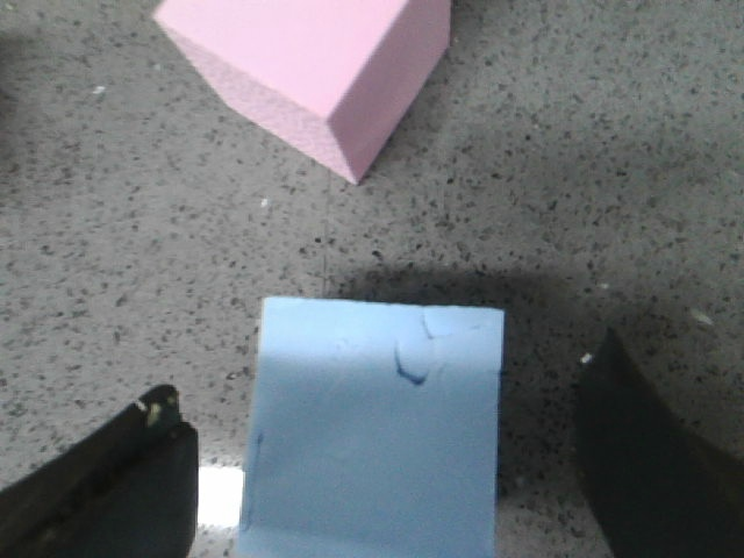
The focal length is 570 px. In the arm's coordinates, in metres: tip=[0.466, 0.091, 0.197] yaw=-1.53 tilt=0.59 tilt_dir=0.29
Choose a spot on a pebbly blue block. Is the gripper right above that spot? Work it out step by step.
Pebbly blue block: pixel (370, 459)
Going straight down, the gripper lands at: (395, 417)
Error right in the picture ~ -0.005 m
Error up in the picture ~ -0.010 m
Picture right, in the arm's axes = (cos(yaw), sin(yaw)) = (cos(-1.53), sin(-1.53)) = (0.041, -0.999)
Picture up, in the arm's axes = (-sin(yaw), cos(yaw)) = (0.999, 0.041)
Move = error right * picture right + error up * picture up = -0.005 * (0.041, -0.999) + (-0.010) * (0.999, 0.041) = (-0.010, 0.005) m
New position = tip + move = (0.466, 0.091) + (-0.010, 0.005) = (0.456, 0.096) m
Distance to move = sqrt((-0.010)**2 + 0.005**2) = 0.011 m
Lined up (within 0.02 m)? 0.011 < 0.02, so yes
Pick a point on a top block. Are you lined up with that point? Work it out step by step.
Top block: pixel (323, 72)
Going straight down, the gripper lands at: (395, 417)
Error right in the picture ~ -0.014 m
Error up in the picture ~ 0.088 m
Picture right, in the arm's axes = (cos(yaw), sin(yaw)) = (cos(-1.53), sin(-1.53)) = (0.041, -0.999)
Picture up, in the arm's axes = (-sin(yaw), cos(yaw)) = (0.999, 0.041)
Move = error right * picture right + error up * picture up = -0.014 * (0.041, -0.999) + 0.088 * (0.999, 0.041) = (0.087, 0.018) m
New position = tip + move = (0.466, 0.091) + (0.087, 0.018) = (0.553, 0.109) m
Distance to move = sqrt(0.087**2 + 0.018**2) = 0.089 m
Lined up (within 0.02 m)? 0.089 >= 0.02, so no
